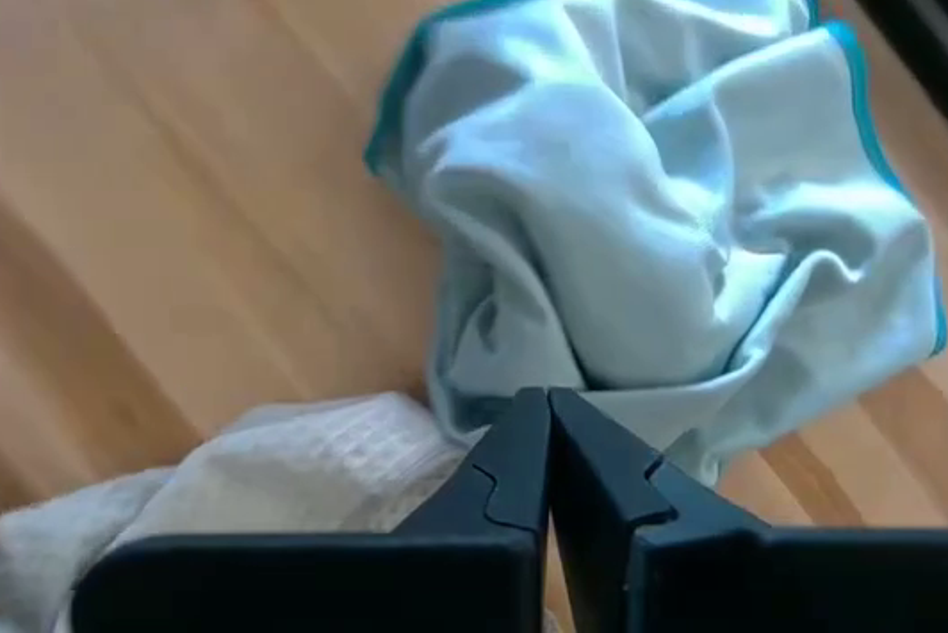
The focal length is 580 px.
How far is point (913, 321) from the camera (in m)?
0.21
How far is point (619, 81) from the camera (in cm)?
17.7
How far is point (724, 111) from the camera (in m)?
0.19
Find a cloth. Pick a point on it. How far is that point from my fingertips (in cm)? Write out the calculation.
Where the fingertips would meet: at (554, 412), depth ≈ 10.9 cm
Cloth: at (626, 148), depth ≈ 16.6 cm
Forward = object depth - fingertip depth = 16.6 - 10.9 = 5.7 cm
Right of the fingertips ≈ 2.6 cm
Down from the fingertips ≈ -6.6 cm
Straight-line distance = √(forward² + right² + down²) = √(5.7² + 2.6² + (-6.6)²) = 9.1 cm
